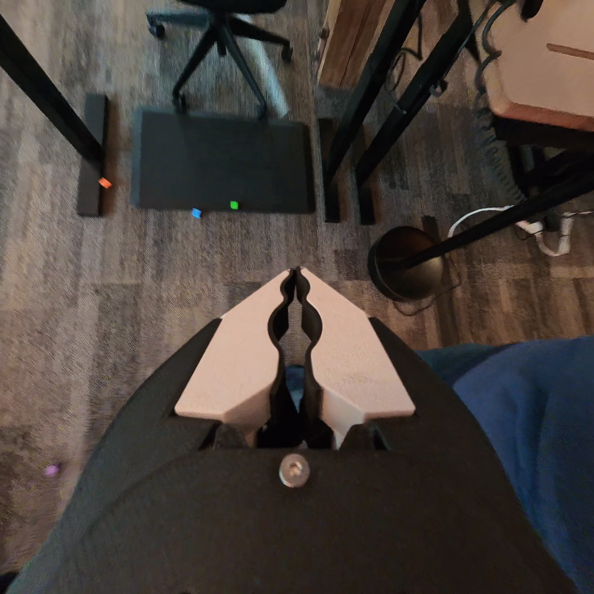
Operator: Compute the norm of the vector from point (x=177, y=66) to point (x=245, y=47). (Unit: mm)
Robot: 369
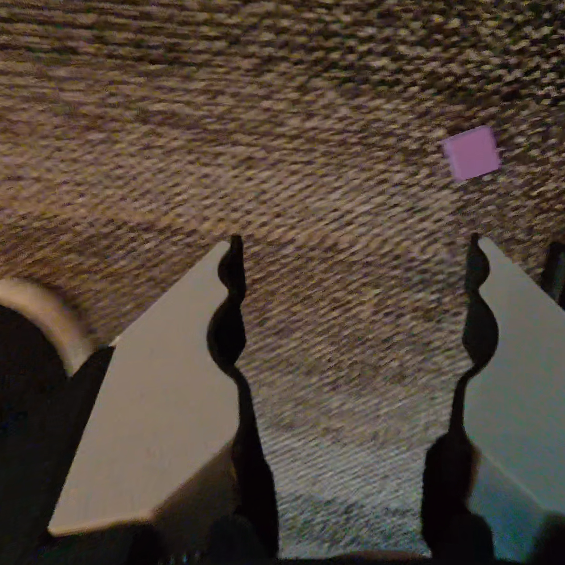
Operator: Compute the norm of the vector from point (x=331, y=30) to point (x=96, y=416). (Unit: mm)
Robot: 265
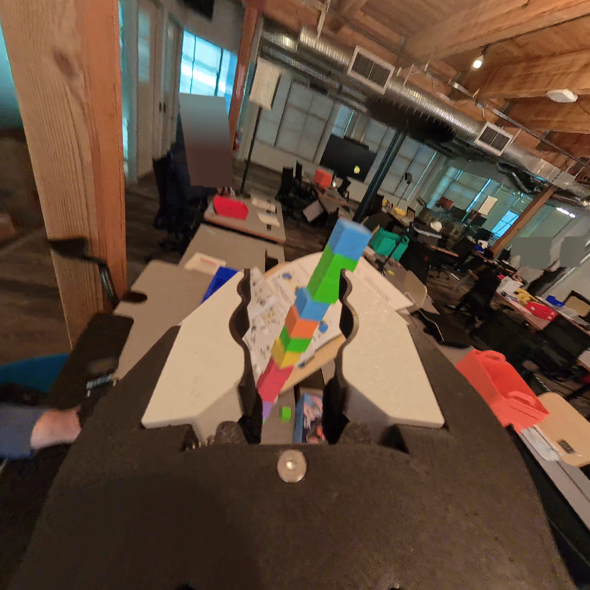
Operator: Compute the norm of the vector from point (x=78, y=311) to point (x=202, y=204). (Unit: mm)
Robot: 1646
